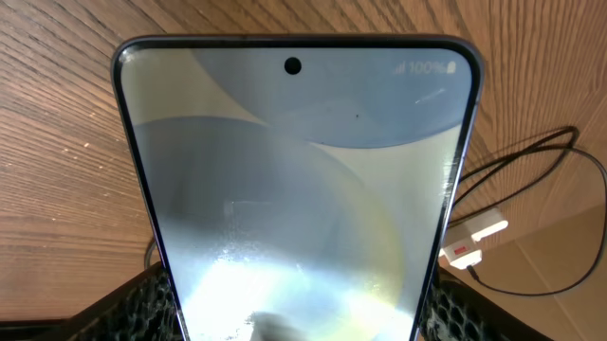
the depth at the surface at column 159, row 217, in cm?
8.0 centimetres
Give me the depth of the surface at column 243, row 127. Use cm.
6.9 centimetres
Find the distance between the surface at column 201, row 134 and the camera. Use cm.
7.0 centimetres
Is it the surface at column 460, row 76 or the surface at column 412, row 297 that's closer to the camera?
the surface at column 460, row 76
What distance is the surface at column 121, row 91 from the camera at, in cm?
6.7 centimetres
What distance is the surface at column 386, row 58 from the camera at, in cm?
6.0 centimetres
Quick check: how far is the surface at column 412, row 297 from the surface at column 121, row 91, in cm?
9.1 centimetres
